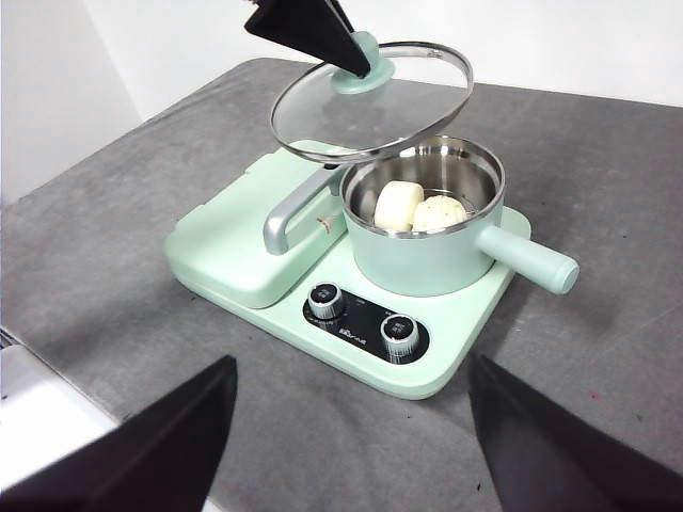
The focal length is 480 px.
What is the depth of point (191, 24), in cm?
122.7
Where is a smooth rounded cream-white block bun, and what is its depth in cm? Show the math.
Pixel: (399, 197)
Edge pixels: (377, 201), (414, 208)
Size in the image = √((414 - 377)² + (208 - 201)²) = 38 px
Real size ≈ 3.8 cm
Depth = focal length · real size / size in the image = 480 · 3.8 / 38 = 48.0 cm
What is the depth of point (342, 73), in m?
0.462
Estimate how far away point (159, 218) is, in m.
0.738
